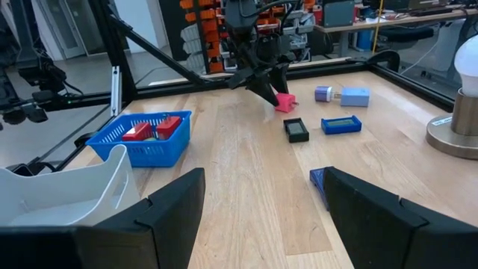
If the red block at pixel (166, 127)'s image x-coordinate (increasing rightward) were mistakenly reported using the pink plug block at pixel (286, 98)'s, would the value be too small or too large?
too large
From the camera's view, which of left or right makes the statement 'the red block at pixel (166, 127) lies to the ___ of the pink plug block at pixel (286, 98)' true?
left
